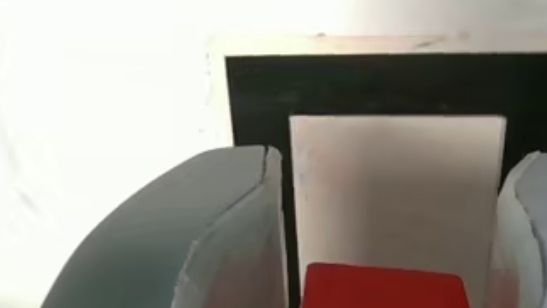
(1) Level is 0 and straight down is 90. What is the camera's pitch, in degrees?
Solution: 63
